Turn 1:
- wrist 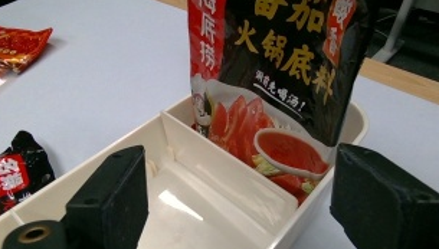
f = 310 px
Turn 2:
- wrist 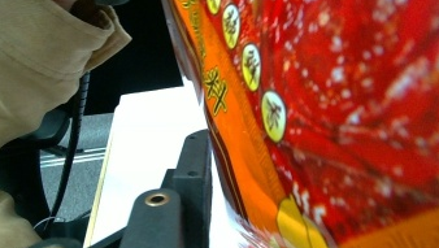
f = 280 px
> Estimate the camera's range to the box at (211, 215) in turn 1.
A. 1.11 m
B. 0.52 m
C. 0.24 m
C
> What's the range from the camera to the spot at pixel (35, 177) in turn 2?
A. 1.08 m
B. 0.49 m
B
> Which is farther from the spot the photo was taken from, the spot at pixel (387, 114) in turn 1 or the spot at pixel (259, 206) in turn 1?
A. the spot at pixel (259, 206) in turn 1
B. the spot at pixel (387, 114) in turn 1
B
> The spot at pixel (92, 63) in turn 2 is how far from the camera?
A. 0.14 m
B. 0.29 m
B
